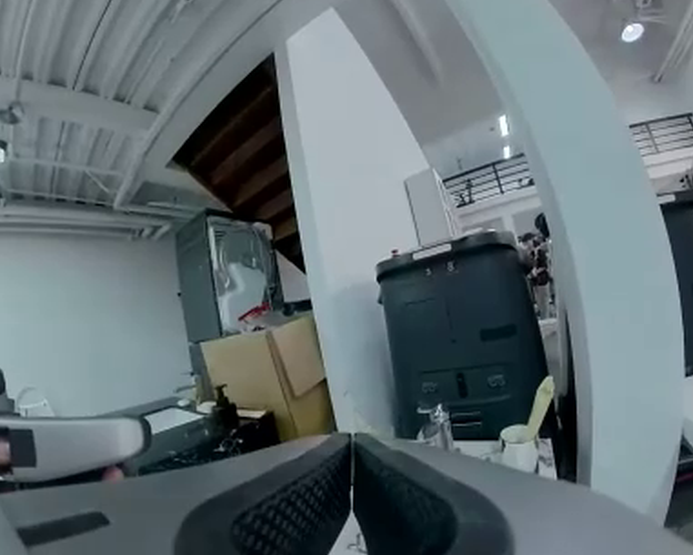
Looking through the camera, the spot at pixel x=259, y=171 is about 2.28 m away.
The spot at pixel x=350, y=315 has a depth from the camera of 1.12 m.
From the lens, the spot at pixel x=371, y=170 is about 1.69 m away.
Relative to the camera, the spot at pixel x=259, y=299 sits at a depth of 1.78 m.
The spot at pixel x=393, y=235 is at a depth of 1.74 m.
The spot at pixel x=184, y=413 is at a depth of 1.06 m.
